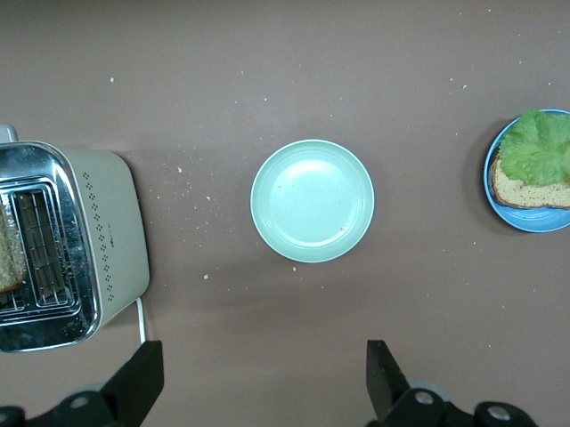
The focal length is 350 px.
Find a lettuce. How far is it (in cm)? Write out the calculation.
Location: (535, 146)
Edge pixels: (534, 110), (534, 184)
Size in pixels = 184 - 110 = 74 px
True size ≈ 11.6 cm
Distance from the camera = focal length · true size / size in pixels = 350 · 11.6 / 74 = 54.9 cm
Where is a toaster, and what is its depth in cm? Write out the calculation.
Location: (72, 224)
Edge pixels: (74, 148), (74, 343)
Size in pixels = 343 - 148 = 195 px
True size ≈ 24.2 cm
Distance from the camera = focal length · true size / size in pixels = 350 · 24.2 / 195 = 43.4 cm
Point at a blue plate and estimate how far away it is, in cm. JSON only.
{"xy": [543, 220], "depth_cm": 57.5}
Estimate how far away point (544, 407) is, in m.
0.631
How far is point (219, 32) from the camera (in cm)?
54.4
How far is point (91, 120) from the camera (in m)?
0.557
